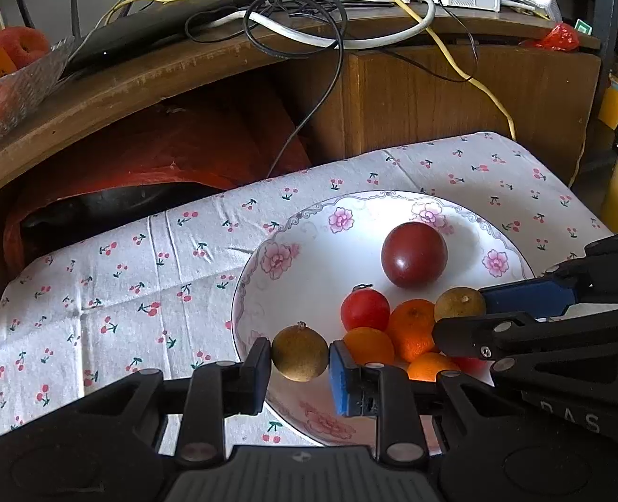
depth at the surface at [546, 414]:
6.4cm.
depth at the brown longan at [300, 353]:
14.9cm.
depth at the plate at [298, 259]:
23.7cm.
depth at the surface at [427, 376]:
15.2cm.
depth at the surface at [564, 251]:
23.2cm.
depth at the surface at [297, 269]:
23.3cm.
